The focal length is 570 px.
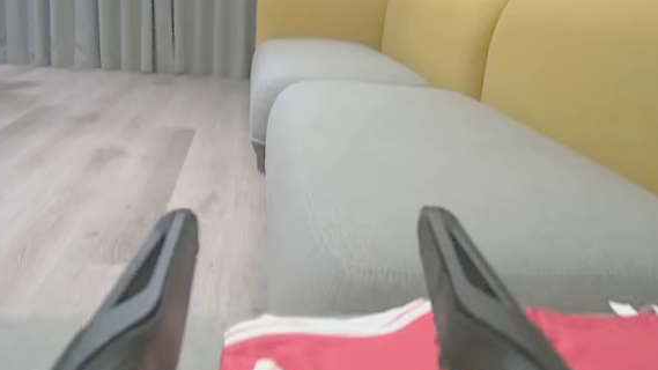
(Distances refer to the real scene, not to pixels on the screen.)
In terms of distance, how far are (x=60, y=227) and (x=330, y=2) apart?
181.3cm

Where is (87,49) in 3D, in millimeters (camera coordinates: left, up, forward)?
(1502, 847, 3426)

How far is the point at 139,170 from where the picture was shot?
5.834 feet

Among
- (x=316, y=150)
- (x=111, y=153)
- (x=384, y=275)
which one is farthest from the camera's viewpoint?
(x=111, y=153)

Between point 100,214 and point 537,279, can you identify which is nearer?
point 537,279

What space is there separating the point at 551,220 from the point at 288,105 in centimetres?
76.3

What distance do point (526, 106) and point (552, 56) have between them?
0.445ft

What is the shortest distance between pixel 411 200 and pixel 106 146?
1583mm

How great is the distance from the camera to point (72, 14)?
3350mm

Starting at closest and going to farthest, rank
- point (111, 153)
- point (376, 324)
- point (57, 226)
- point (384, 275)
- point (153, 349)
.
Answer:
point (153, 349)
point (376, 324)
point (384, 275)
point (57, 226)
point (111, 153)

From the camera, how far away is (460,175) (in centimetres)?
78.8

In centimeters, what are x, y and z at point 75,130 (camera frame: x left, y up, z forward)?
(97.6, 21.3, 212.6)

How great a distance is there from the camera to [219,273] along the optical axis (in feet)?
3.969

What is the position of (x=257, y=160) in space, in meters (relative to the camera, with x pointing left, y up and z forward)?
(0.251, 0.088, 1.958)

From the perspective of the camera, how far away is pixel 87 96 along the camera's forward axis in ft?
8.822

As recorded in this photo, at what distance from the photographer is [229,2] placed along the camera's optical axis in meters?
3.473

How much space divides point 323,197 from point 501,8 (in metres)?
1.130

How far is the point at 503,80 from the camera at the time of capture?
1514 millimetres

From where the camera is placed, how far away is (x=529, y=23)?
4.615ft

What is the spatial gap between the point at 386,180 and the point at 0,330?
497mm

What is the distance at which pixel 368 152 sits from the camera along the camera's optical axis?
34.34 inches

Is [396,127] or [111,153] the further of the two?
[111,153]
